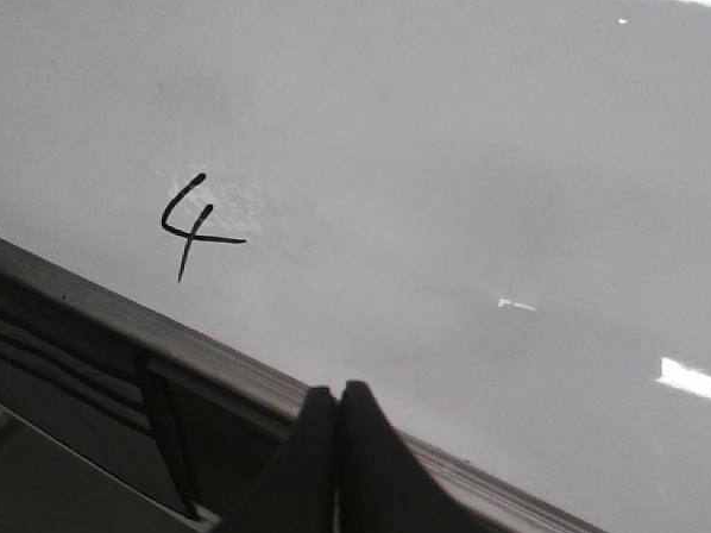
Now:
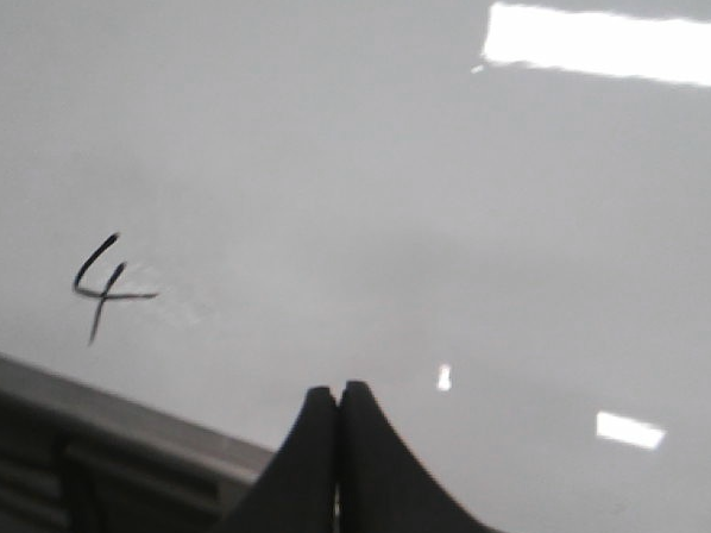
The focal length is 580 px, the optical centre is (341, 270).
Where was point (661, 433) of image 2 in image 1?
out of view
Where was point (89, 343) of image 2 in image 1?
[178, 280]
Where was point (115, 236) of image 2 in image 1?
[203, 174]
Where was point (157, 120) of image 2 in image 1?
[252, 49]
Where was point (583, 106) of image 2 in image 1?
out of view
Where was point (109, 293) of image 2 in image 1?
[197, 233]
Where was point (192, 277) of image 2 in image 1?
[281, 225]
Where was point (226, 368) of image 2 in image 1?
[311, 322]
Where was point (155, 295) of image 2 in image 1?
[242, 240]
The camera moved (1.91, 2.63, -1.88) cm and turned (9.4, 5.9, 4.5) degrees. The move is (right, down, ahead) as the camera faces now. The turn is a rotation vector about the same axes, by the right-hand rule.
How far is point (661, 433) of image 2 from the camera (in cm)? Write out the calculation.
Same point in image 1: out of view, so can't triangulate
Estimated depth ≈ 24.7 cm
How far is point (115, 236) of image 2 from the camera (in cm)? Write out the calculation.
Same point in image 1: (203, 174)
Lens distortion: small
Corrected for the turn = (203, 174) rotated by (-9.4, -5.9, -4.5) degrees = (137, 282)
Shift in y = 282 - 236 = 46 px
Pixels from centre = 282 - 270 = 12 px
Depth = (focal length · move down - pixels from centre · move ahead) / shift = (580 · 2.63 - 12 · (-1.88)) / 46 = (1525.4 - (-22.56)) / 46 = 1547.96 / 46 = 33.7 cm
